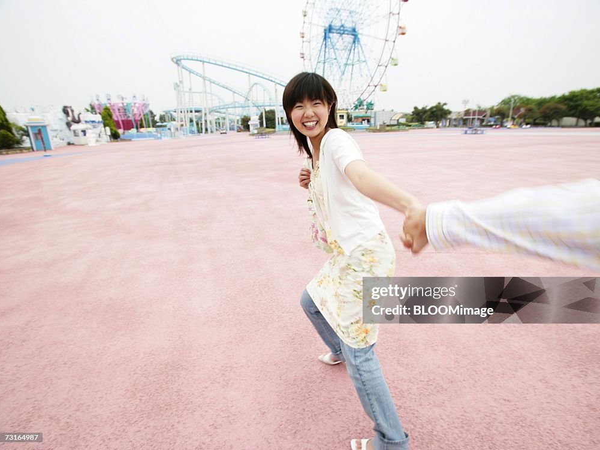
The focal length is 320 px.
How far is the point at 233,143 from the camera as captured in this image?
23589 mm

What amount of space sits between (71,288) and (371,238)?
302 centimetres

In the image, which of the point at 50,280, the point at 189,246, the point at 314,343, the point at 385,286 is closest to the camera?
the point at 385,286

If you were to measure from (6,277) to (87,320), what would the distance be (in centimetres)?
155

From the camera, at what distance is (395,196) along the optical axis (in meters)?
0.97

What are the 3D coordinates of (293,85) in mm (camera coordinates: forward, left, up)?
(1330, 27, 577)

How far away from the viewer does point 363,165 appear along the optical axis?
110 centimetres

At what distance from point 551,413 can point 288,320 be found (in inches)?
61.6

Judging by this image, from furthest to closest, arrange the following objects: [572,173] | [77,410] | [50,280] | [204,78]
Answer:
[204,78], [572,173], [50,280], [77,410]

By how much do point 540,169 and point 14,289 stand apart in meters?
9.88

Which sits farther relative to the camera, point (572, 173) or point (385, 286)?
point (572, 173)

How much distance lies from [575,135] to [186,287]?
27.4 m

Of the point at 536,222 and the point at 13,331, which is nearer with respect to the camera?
the point at 536,222

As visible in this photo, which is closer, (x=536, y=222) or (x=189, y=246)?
(x=536, y=222)

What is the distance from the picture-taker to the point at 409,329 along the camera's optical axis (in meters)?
2.26

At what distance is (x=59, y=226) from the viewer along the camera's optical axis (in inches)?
193

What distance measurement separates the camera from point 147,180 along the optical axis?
8511 millimetres

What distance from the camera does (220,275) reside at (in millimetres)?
3102

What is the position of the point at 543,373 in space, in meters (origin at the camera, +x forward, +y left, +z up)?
(1.78, -1.36, -0.83)

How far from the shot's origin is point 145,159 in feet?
46.3

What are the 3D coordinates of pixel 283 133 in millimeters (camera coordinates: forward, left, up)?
(39986, 1998, 11385)

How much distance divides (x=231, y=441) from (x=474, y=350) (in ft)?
4.95

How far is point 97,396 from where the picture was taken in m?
1.78
